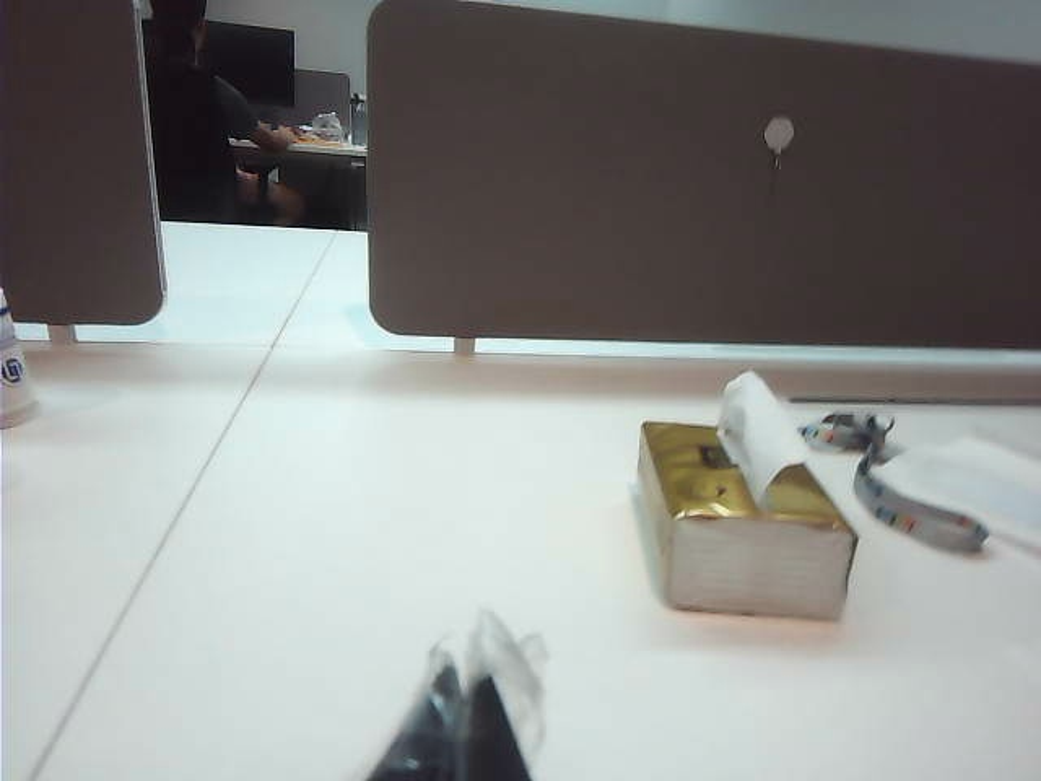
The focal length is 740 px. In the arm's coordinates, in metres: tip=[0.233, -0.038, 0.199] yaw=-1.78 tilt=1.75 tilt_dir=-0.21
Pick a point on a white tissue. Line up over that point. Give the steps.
White tissue: at (760, 438)
Spot straight below the gripper: below the picture
Gap right in the picture ≈ 0.141 m
Gap up in the picture ≈ 0.314 m
Picture right, in the arm's axes = (cos(yaw), sin(yaw)) = (cos(-1.78), sin(-1.78)) = (-0.208, -0.978)
Picture up, in the arm's axes = (-sin(yaw), cos(yaw)) = (0.978, -0.208)
Move = gap right · picture right + gap up · picture up = 0.141 · (-0.208, -0.978) + 0.314 · (0.978, -0.208) = (0.278, -0.203) m
Goal = tip + move = (0.233, -0.038) + (0.278, -0.203) = (0.511, -0.241) m
Distance to move = √(0.278² + (-0.203)²) = 0.344 m
Lined up before the move (within 0.02 m)? 0.344 ≥ 0.02, so no
